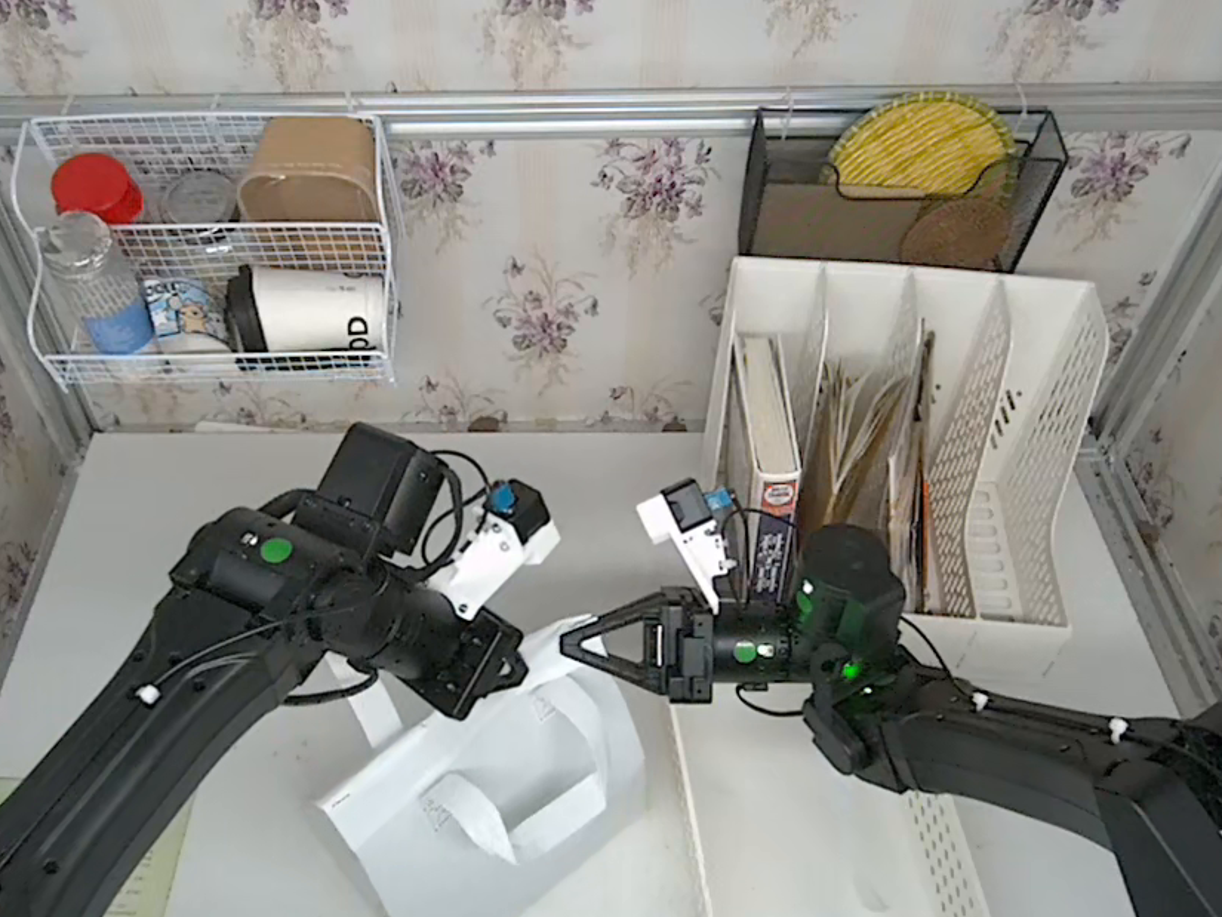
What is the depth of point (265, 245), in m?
0.947
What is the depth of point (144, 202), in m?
0.960
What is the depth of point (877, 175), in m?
0.979
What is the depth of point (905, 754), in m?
0.659
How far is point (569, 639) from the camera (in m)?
0.748
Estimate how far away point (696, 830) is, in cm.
83.4
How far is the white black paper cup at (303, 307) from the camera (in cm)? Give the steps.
Endpoints: (222, 307), (384, 307)
True size ≈ 13.7 cm
Size in the image = 384 - 222 = 162 px
Focal length ≈ 1080 px
Distance = focal length · true size / size in the image = 1080 · 13.7 / 162 = 91.3 cm
